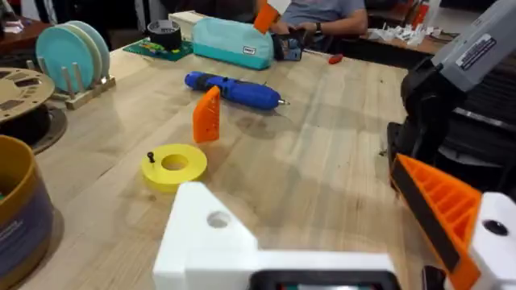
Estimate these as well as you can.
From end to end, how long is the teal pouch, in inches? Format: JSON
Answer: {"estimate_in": 9.0}
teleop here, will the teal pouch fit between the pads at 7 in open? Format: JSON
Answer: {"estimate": true}
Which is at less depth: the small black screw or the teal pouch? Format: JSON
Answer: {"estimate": "small black screw"}
